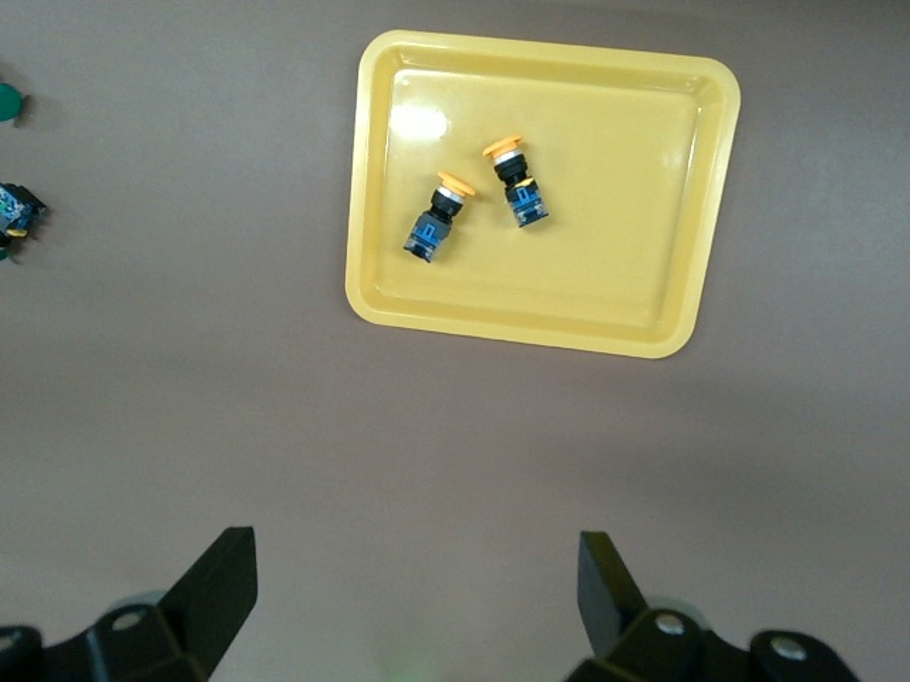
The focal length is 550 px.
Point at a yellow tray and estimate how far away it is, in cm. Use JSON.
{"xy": [627, 131], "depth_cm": 50.6}
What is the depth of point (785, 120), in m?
0.491
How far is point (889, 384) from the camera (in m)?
0.533
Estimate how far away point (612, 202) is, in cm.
52.2
